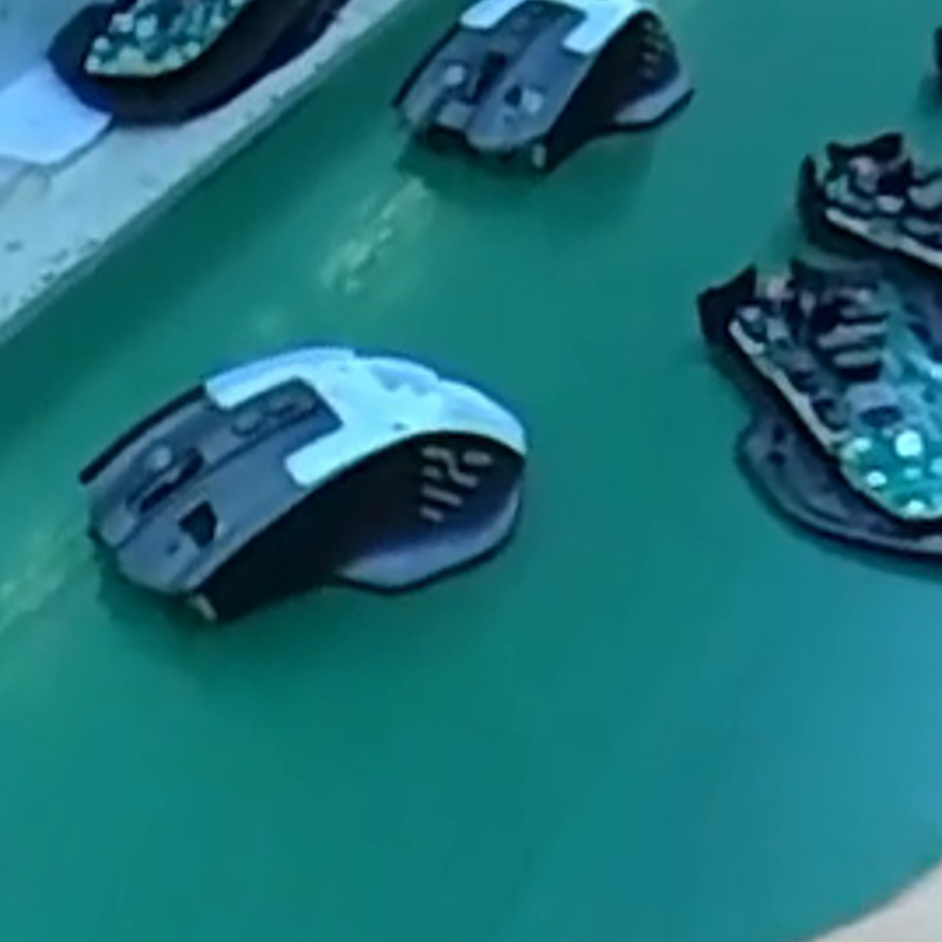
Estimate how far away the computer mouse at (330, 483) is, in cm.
51.4
